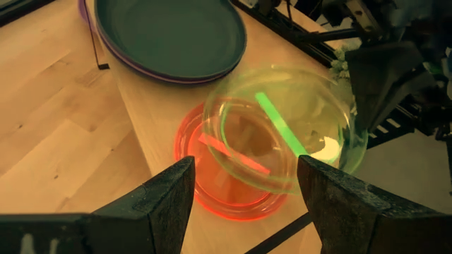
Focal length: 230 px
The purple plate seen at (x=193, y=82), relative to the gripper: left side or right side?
Left.
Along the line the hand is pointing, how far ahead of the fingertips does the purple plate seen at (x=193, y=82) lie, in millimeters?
193mm.
